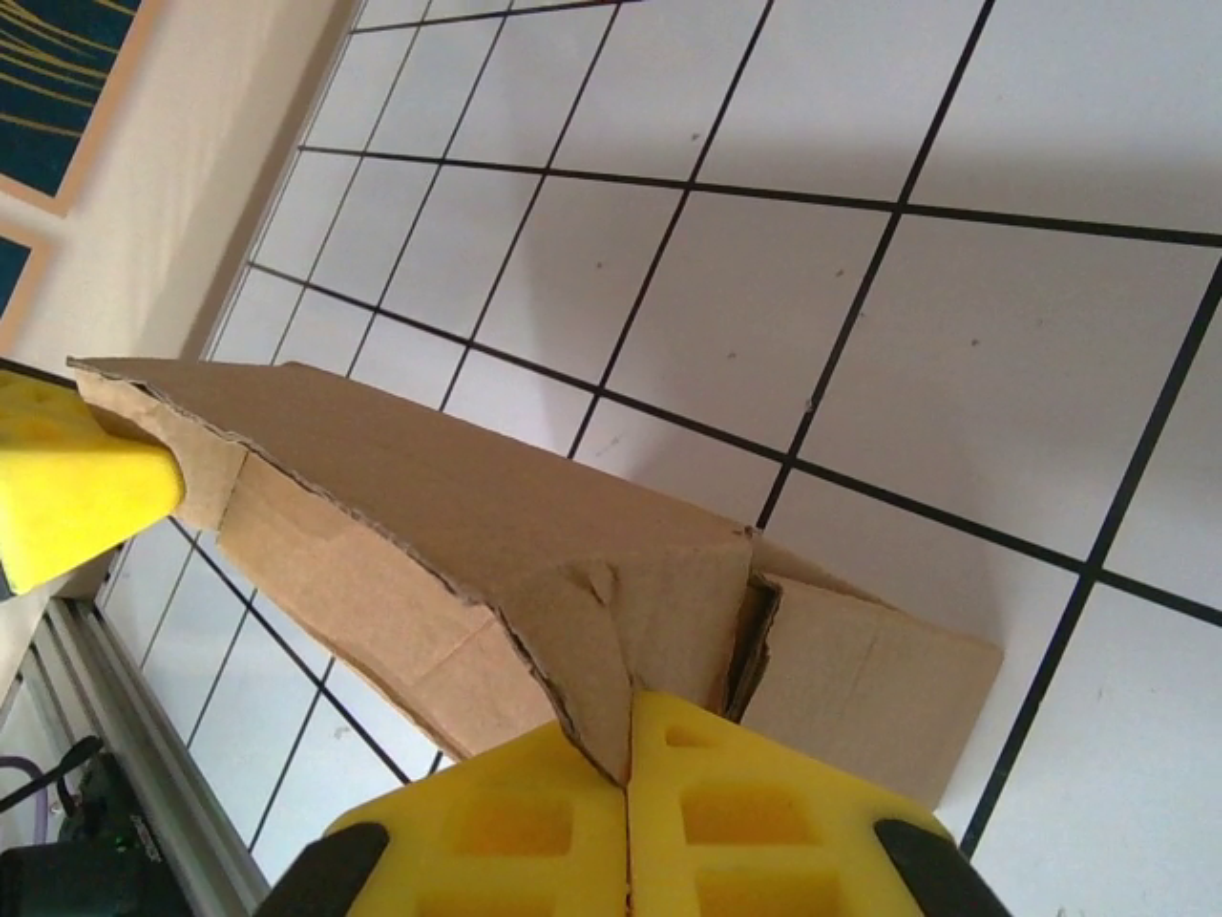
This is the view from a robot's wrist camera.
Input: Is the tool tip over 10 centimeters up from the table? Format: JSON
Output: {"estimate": true}
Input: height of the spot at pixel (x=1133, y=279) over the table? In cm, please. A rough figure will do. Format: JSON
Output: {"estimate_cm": 0}
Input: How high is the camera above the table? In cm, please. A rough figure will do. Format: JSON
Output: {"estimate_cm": 25}
